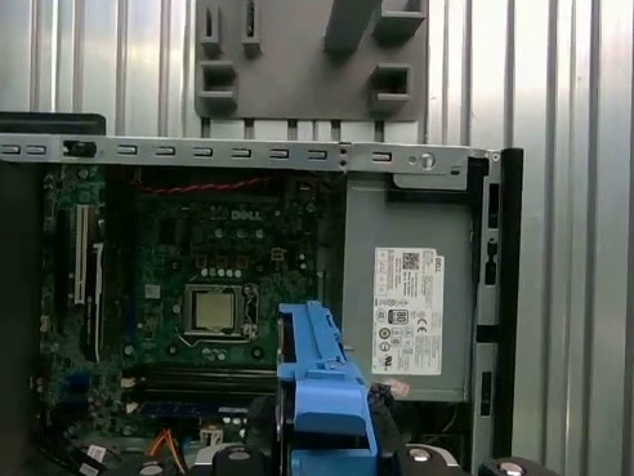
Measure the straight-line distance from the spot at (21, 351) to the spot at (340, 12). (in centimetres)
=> My estimate is 36.6 cm.
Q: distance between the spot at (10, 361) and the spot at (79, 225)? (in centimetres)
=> That's roughly 12.0 cm.
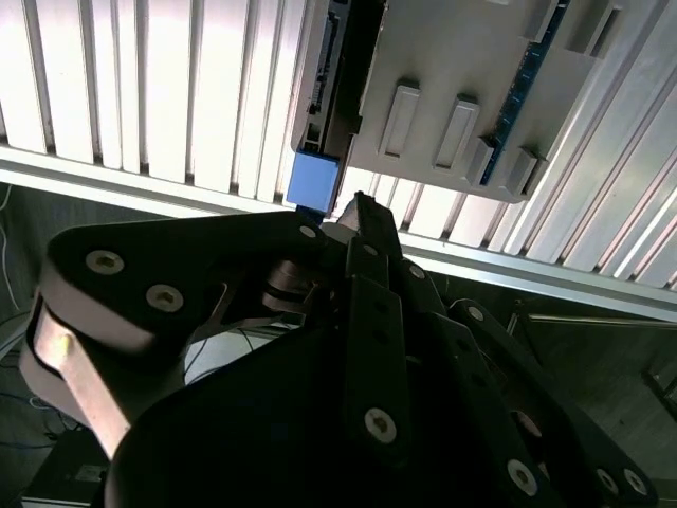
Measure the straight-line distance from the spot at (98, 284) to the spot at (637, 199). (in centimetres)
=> My estimate is 42.7 cm.
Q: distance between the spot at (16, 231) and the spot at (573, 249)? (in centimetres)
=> That's roughly 156.3 cm.
